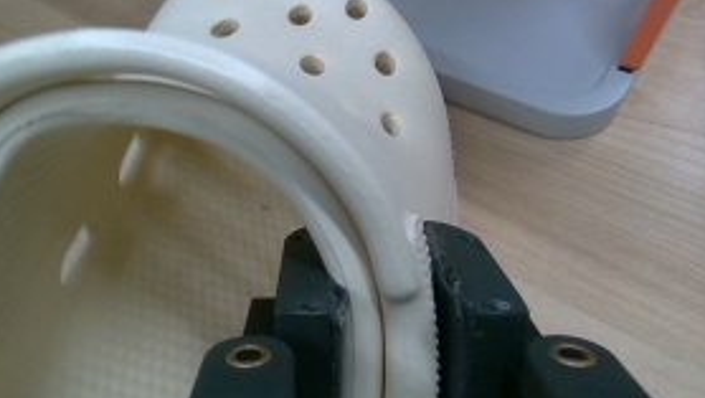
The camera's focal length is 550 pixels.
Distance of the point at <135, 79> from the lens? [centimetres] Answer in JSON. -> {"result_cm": 7.9}
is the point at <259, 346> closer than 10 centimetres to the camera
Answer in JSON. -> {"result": true}
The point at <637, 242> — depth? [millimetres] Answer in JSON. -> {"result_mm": 182}
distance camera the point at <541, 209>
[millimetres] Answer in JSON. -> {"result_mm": 193}
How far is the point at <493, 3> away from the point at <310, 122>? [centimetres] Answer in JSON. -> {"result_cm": 19.2}
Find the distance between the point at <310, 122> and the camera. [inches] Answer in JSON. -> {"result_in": 3.0}
